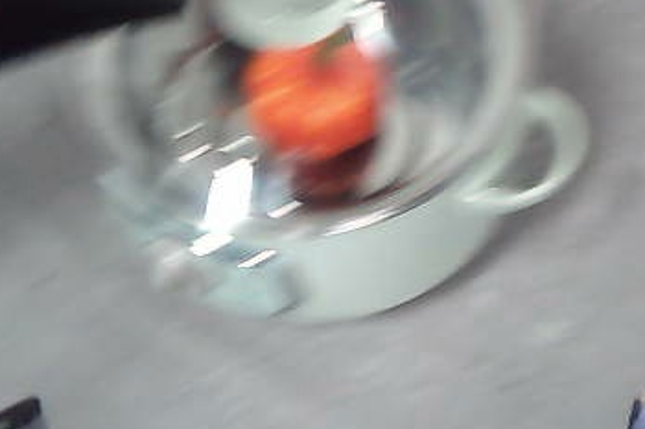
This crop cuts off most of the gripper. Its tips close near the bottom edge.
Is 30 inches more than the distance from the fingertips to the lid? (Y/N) Y
